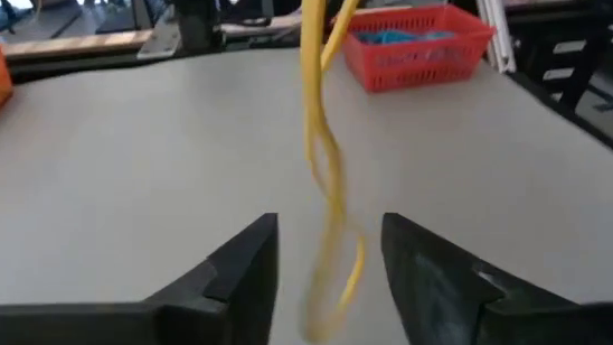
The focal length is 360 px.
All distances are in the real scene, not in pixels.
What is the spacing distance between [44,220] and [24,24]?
4.26 meters

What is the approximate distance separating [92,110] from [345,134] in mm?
285

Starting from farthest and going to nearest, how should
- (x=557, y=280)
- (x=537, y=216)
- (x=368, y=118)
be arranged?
(x=368, y=118) → (x=537, y=216) → (x=557, y=280)

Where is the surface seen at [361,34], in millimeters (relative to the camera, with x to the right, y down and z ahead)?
(67, -167, 438)

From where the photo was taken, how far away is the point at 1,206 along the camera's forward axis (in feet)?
0.92

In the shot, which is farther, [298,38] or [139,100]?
[298,38]

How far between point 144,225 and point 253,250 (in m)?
0.21

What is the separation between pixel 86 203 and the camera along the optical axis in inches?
11.07

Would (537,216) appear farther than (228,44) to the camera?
No

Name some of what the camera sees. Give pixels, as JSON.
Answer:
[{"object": "yellow band", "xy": [335, 207]}]

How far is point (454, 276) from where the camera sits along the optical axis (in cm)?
6.8

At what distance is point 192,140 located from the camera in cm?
34.3

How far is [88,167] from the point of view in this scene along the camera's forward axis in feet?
1.04

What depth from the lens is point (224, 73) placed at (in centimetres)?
45.2

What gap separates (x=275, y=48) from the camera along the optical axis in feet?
1.64

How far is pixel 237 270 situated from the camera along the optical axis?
70 millimetres

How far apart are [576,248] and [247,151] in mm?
252

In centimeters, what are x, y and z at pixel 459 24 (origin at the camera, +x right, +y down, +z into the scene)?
(17.9, -17.5, 42.8)
